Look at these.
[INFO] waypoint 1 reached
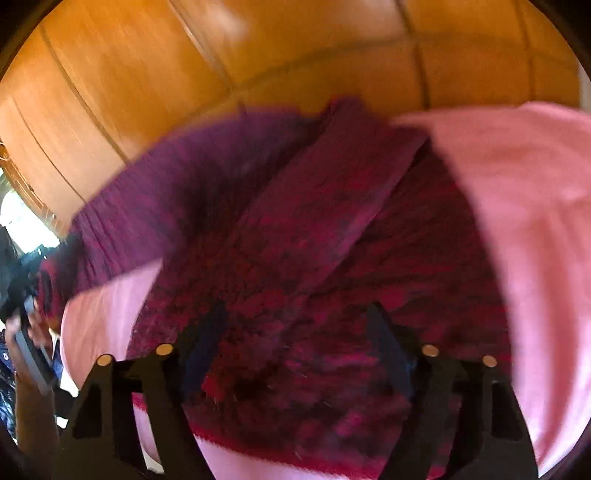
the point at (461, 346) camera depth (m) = 0.09
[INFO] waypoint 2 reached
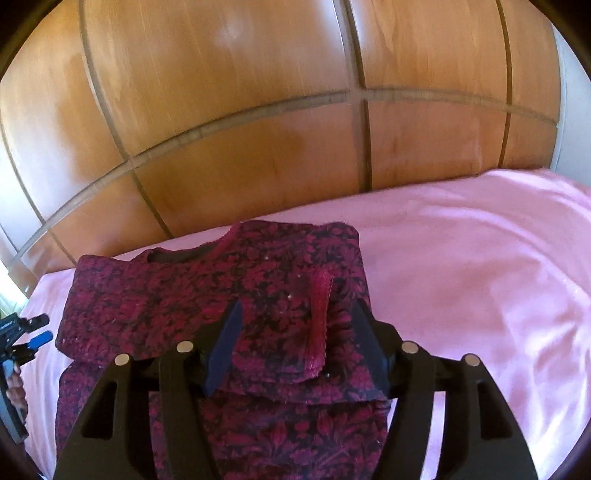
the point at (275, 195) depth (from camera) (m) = 0.39
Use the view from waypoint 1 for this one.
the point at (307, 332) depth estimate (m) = 0.15
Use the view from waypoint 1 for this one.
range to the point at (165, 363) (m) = 0.06
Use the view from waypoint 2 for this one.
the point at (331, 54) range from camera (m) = 0.24
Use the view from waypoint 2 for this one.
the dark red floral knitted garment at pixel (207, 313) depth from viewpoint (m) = 0.18
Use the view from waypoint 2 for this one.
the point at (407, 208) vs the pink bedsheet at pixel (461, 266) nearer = pink bedsheet at pixel (461, 266)
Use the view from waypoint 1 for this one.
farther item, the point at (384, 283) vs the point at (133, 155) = point at (133, 155)
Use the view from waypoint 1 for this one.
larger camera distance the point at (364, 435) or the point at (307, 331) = point at (307, 331)
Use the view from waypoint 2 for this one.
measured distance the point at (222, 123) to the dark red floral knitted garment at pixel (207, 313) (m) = 0.27
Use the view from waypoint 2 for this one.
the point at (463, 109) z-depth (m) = 0.29
